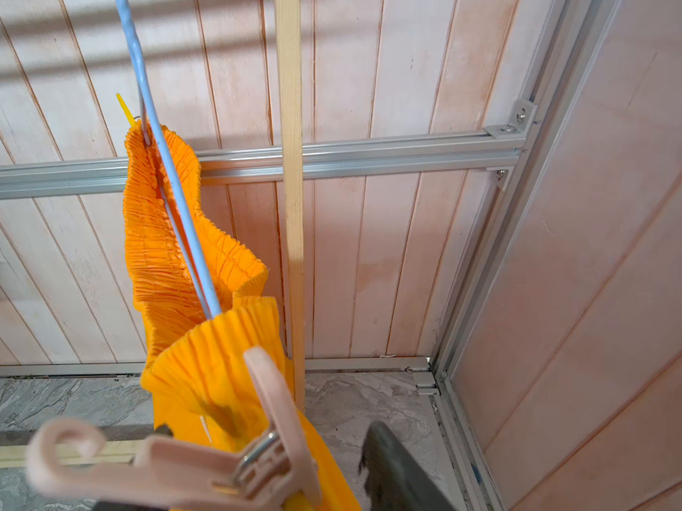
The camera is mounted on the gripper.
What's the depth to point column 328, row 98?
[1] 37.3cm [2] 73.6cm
[1] 37.3cm
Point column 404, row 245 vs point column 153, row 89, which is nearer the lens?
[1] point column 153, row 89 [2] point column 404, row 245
[1] point column 153, row 89
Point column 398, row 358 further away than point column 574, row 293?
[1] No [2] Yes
[2] Yes
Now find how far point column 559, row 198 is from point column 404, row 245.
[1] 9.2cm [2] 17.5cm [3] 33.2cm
[2] 17.5cm
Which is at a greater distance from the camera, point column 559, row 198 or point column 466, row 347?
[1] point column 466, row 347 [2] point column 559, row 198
[1] point column 466, row 347
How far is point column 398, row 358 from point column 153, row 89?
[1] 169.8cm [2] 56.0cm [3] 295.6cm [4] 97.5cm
[2] 56.0cm
